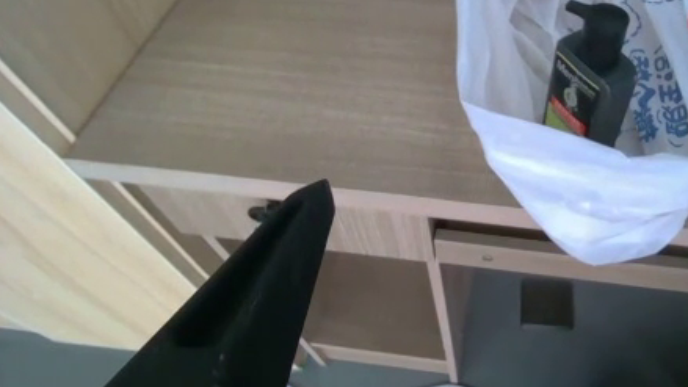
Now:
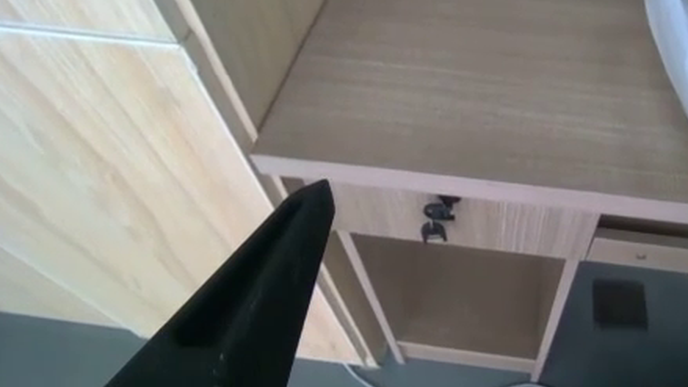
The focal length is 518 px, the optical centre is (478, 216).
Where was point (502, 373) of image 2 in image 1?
[420, 374]
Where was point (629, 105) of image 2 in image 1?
[458, 106]
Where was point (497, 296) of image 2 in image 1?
[414, 297]
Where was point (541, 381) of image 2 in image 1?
[461, 382]
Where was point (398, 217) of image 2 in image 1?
[241, 220]
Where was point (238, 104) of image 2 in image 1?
[43, 108]
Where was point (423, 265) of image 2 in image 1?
[342, 266]
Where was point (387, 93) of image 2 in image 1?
[215, 95]
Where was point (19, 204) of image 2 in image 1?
out of view
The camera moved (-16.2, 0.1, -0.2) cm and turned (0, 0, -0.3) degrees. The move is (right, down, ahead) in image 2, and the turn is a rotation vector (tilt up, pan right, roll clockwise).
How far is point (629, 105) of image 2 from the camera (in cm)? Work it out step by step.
Match in image 1: (458, 106)
Lens distortion: small
Corrected for the turn = (458, 106) rotated by (0, 0, 0.3) degrees = (459, 106)
Shift in x = 459 - 629 = -170 px
Pixels from centre = 459 - 478 = -19 px
Depth = (focal length * move right - pixels from centre * move ahead) / shift = (518 * (-16.2) - (-19) * (-0.2)) / (-170) = (-8391.6 - 3.8) / (-170) = -8395.4 / (-170) = 49.4 cm
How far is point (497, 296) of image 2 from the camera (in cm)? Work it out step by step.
Match in image 1: (414, 297)
Lens distortion: small
Corrected for the turn = (414, 297) rotated by (0, 0, 0.3) degrees = (414, 297)
Shift in x = 414 - 497 = -83 px
Pixels from centre = 414 - 478 = -64 px
Depth = (focal length * move right - pixels from centre * move ahead) / shift = (518 * (-16.2) - (-64) * (-0.2)) / (-83) = (-8391.6 - 12.8) / (-83) = -8404.4 / (-83) = 101.3 cm
